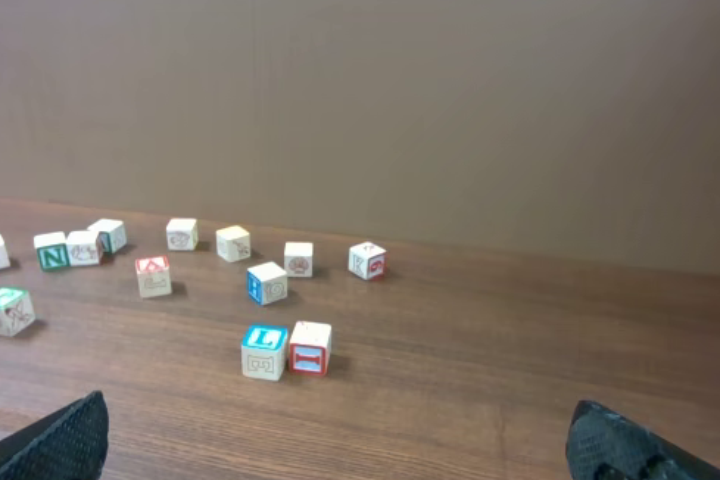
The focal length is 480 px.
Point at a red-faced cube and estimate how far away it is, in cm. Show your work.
Position in the image: (308, 358)
Edge pixels: (307, 372), (313, 322)
Size in the image = √((313 − 307)² + (372 − 322)²) = 50 px
True size ≈ 4.0 cm
Distance = focal length × true size / size in the image = 480 × 4.0 / 50 = 38.4 cm
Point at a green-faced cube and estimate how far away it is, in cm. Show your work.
Position in the image: (50, 242)
Edge pixels: (48, 233), (54, 268)
Size in the image = √((54 − 48)² + (268 − 233)²) = 36 px
True size ≈ 3.9 cm
Distance = focal length × true size / size in the image = 480 × 3.9 / 36 = 52.0 cm
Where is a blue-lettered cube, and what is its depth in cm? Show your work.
Position in the image: (265, 337)
Edge pixels: (260, 377), (267, 326)
Size in the image = √((267 − 260)² + (377 − 326)²) = 51 px
True size ≈ 4.0 cm
Distance = focal length × true size / size in the image = 480 × 4.0 / 51 = 37.6 cm
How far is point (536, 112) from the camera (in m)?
0.54
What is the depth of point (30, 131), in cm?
65.6
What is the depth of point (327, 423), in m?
0.34
